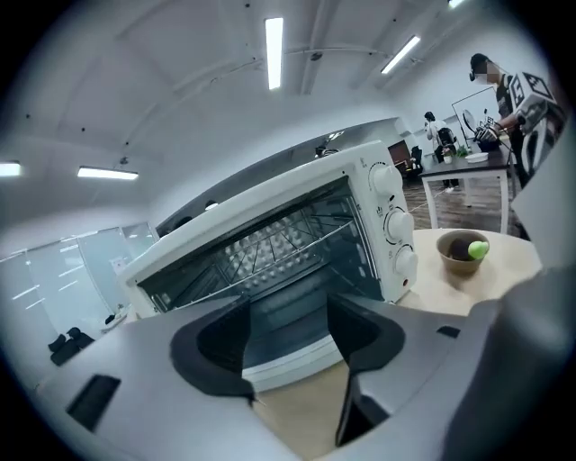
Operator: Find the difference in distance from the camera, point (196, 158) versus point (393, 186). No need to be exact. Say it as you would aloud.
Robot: two hundred fifty-one centimetres
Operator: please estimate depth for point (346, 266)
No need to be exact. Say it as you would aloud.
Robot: twenty-nine centimetres
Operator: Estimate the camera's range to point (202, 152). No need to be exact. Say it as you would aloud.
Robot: two hundred sixty-two centimetres
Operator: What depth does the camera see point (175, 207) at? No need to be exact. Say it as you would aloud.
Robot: two hundred ninety-six centimetres
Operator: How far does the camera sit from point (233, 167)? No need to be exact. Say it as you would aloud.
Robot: two hundred eighty-eight centimetres
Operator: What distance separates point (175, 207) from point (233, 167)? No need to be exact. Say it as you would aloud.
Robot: one hundred ninety-one centimetres
